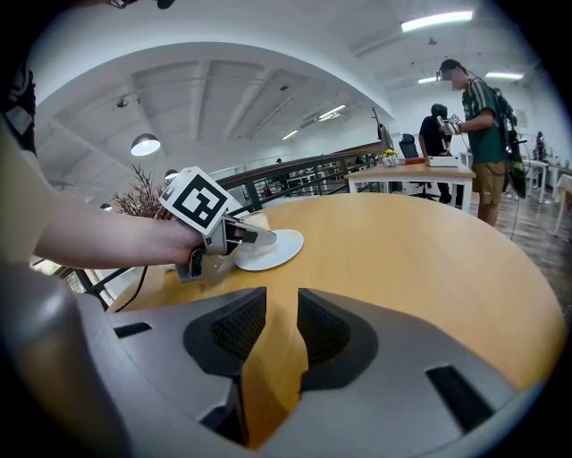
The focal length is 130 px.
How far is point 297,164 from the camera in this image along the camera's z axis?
108.3cm

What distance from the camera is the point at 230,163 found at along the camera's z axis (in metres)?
5.618

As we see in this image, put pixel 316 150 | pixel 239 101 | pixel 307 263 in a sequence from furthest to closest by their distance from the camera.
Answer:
pixel 316 150 > pixel 239 101 > pixel 307 263

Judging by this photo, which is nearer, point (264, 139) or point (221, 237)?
point (221, 237)

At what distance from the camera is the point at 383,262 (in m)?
0.165

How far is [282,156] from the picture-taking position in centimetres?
640.1

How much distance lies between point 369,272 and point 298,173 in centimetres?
454.3

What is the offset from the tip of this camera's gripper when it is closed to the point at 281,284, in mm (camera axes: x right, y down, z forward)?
(3, 33, 80)

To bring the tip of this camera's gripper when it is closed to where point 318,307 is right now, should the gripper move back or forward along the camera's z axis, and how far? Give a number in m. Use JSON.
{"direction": "back", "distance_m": 0.033}

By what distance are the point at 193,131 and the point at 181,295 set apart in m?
5.880

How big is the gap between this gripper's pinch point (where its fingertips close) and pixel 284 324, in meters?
0.058

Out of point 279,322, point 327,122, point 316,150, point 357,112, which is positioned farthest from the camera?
point 316,150

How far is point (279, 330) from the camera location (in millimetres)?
121

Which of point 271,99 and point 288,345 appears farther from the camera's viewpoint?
point 271,99

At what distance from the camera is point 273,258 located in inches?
9.44

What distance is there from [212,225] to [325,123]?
24.272ft

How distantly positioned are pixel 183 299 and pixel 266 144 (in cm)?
727.3

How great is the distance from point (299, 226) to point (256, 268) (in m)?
0.183

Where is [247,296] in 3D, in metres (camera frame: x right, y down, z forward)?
(-0.025, 0.048, 0.083)

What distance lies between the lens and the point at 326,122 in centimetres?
537.1

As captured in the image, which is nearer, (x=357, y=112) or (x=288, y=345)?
(x=288, y=345)

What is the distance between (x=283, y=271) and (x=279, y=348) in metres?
0.117

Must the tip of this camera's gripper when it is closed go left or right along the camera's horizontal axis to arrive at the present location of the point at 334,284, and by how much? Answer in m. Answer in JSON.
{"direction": "right", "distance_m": 0.071}

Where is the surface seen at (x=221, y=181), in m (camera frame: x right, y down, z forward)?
(-0.397, -0.274, 0.785)

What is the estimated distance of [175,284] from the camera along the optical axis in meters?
0.251

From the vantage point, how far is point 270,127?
5234mm

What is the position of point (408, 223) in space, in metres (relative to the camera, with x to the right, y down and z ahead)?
(0.259, -0.003, 0.225)
